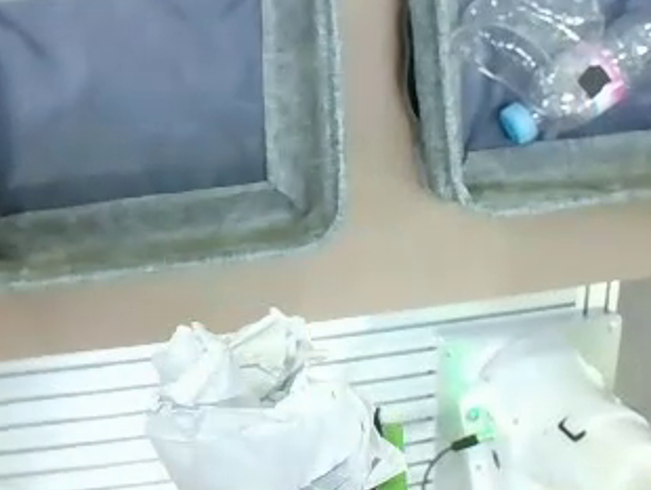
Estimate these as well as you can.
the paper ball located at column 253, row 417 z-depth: 127mm
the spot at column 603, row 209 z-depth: 666mm
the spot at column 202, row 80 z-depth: 546mm
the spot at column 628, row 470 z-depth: 632mm
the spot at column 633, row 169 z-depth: 632mm
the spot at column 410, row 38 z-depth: 564mm
